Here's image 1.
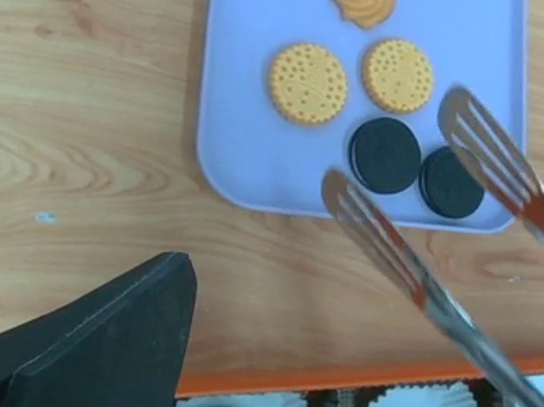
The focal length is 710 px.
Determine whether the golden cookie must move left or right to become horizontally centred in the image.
left

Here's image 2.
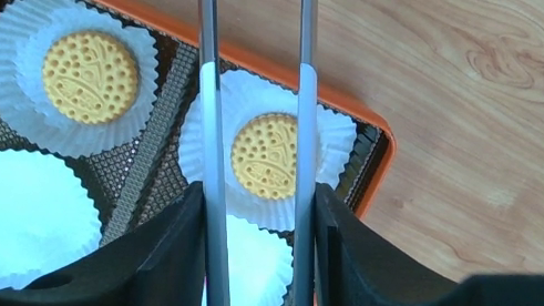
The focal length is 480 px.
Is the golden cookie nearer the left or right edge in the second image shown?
left

